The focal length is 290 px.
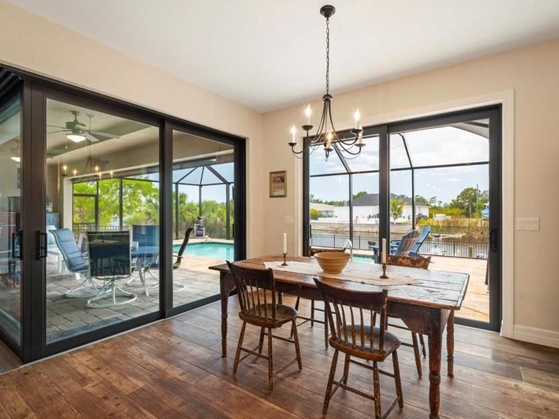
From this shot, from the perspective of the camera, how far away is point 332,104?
3.96m

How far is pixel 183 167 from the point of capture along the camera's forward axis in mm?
3816

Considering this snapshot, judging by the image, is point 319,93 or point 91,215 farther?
point 319,93

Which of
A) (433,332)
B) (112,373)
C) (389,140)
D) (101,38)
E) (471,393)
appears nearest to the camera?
(433,332)

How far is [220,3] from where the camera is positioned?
2322 mm

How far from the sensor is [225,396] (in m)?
2.00

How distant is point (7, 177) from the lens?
9.75ft

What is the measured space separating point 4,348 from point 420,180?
4677mm

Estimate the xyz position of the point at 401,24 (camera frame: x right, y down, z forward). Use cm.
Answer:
(104, -156, 242)

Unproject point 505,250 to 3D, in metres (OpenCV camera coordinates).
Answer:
(2.26, 0.41, 2.71)

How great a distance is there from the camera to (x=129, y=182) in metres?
3.37

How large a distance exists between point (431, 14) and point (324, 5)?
869mm

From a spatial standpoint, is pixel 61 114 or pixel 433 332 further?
pixel 61 114

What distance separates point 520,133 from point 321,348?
9.21 feet

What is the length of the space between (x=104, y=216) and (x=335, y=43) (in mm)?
2877

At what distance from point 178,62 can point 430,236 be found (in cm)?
363

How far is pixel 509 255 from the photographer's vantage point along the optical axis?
268 cm

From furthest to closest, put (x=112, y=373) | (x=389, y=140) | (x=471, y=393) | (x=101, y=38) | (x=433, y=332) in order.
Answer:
(x=389, y=140)
(x=101, y=38)
(x=112, y=373)
(x=471, y=393)
(x=433, y=332)

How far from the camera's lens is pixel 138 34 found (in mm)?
2750

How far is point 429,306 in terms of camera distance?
1483 mm

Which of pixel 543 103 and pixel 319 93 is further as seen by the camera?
pixel 319 93

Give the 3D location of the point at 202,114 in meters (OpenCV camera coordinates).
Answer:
(-0.96, -1.20, 3.82)

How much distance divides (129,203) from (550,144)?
14.0ft
